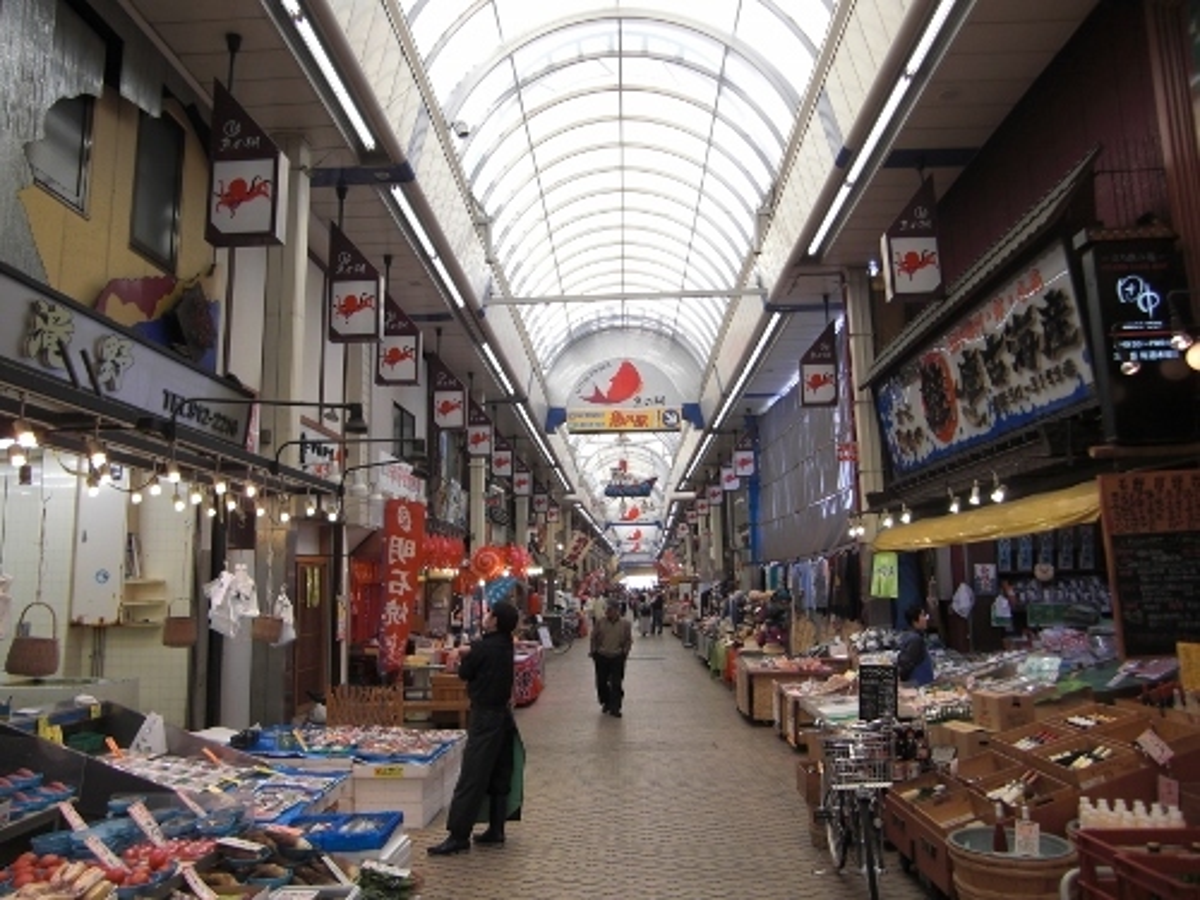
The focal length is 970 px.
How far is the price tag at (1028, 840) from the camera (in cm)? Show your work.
Edge pixels: (1026, 818), (1026, 856)
Physical size ≈ 16.7 cm
Size in the image = 856 - 818 = 38 px
Depth = focal length × physical size / size in the image = 970 × 16.7 / 38 = 426.3 cm
